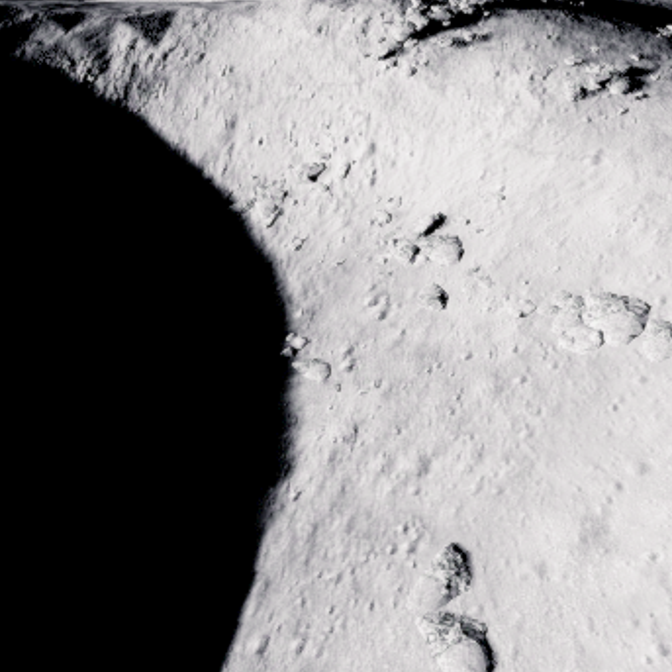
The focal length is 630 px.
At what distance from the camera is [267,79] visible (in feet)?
131

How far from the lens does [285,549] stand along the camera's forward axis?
654 inches

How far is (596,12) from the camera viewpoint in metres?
41.1

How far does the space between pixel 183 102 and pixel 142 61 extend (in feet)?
19.2

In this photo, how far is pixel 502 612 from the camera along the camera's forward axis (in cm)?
1310

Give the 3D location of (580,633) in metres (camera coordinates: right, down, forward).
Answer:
(4.44, 5.25, 12.12)

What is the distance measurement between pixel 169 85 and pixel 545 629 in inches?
1566

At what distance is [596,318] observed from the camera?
20014 mm

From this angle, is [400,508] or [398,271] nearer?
[400,508]

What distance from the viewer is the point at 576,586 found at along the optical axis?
13.0 metres

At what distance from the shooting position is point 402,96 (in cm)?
3575

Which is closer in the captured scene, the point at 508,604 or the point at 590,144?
the point at 508,604

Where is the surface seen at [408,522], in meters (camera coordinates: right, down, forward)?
(1.81, 4.44, 16.21)

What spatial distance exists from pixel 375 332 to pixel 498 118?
15674mm

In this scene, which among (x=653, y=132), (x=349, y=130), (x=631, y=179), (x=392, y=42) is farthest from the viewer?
(x=392, y=42)

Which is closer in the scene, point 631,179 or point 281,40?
point 631,179

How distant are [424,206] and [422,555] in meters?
19.0

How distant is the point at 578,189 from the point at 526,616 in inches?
761

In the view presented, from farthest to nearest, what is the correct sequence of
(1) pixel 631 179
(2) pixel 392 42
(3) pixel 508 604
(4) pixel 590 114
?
(2) pixel 392 42 → (4) pixel 590 114 → (1) pixel 631 179 → (3) pixel 508 604

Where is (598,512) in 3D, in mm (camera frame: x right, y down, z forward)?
(5783, 3756, 14349)

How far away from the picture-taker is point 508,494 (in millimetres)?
15803

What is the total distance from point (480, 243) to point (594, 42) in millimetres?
18644

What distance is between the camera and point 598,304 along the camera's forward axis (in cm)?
2038
